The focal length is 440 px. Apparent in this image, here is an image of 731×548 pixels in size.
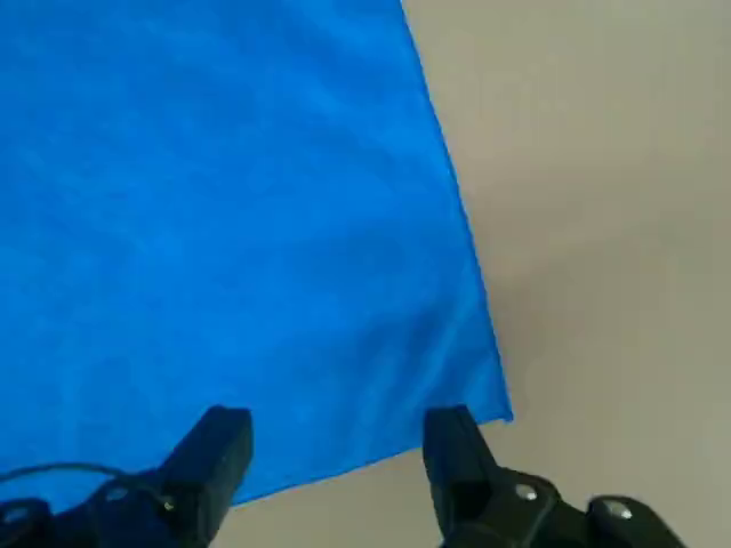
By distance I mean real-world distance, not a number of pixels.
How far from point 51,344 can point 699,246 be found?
16.95 inches

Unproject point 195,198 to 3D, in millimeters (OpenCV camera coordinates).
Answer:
(-105, -49, 268)

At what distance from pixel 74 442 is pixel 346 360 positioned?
19.6cm

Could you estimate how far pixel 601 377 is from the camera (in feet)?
1.018

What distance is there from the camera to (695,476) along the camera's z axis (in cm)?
33.4

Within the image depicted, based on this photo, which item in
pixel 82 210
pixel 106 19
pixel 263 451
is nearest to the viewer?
pixel 106 19

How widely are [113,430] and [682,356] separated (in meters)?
0.400

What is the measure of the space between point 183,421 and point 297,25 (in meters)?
0.263

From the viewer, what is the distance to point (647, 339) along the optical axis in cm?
30.5

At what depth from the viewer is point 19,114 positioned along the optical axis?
0.253 m

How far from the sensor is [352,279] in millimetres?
284

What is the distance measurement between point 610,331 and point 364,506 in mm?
217

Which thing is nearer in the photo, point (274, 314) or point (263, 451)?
point (274, 314)

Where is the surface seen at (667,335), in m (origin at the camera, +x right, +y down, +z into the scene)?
(0.208, 0.039, 0.305)

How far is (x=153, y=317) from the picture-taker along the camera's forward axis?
28.4 cm

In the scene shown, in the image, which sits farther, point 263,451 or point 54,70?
point 263,451

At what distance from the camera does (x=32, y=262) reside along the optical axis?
27.2cm

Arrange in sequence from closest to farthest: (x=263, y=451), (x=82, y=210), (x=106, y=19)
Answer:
(x=106, y=19)
(x=82, y=210)
(x=263, y=451)

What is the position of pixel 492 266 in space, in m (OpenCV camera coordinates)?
(0.081, -0.008, 0.288)

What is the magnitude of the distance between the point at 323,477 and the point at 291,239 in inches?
6.84

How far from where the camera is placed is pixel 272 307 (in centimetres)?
28.6

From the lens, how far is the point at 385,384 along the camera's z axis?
302 mm

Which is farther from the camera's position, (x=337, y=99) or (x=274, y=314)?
(x=274, y=314)
